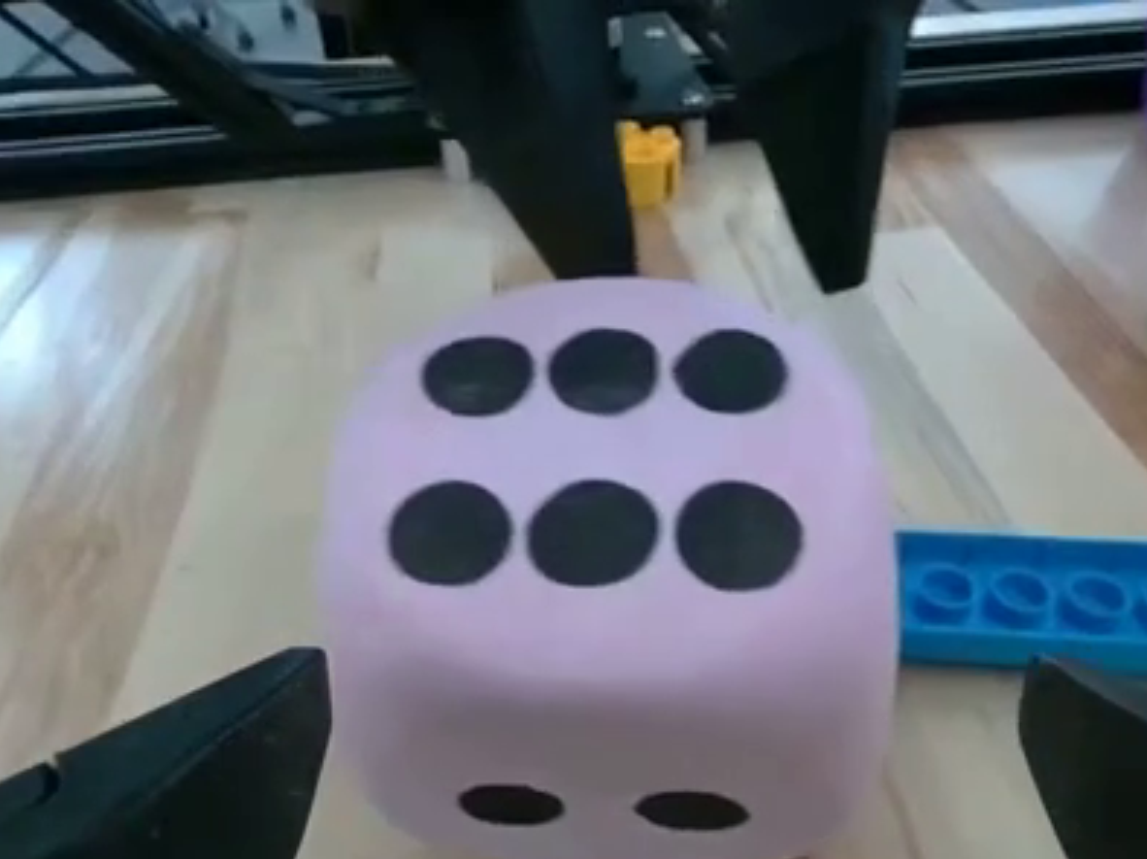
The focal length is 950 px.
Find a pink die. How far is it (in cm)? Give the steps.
Location: (612, 636)
Edges: (324, 576), (895, 576)
Size in the image = 895 - 324 = 571 px
True size: about 7.6 cm
Distance from the camera = focal length * true size / size in the image = 950 * 7.6 / 571 = 12.6 cm
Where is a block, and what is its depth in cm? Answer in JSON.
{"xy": [1130, 607], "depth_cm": 20.7}
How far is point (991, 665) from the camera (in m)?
0.21
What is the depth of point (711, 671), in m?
0.12
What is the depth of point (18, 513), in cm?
26.3
